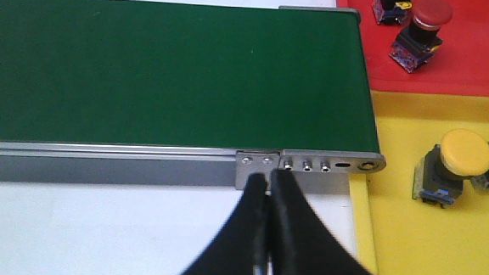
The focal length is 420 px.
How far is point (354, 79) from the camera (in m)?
0.353
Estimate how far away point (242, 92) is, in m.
0.338
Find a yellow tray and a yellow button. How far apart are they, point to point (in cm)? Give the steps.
Yellow tray: pixel (474, 250), depth ≈ 34.4 cm
Yellow button: pixel (467, 154), depth ≈ 30.9 cm
Difference in the image plane ≈ 8.6 cm
Depth difference = 34.4 - 30.9 = 3.5 cm
Straight-line distance = √(difference in the image plane² + depth difference²) = √(8.6² + 3.5²) = 9.3 cm
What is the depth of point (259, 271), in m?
0.071
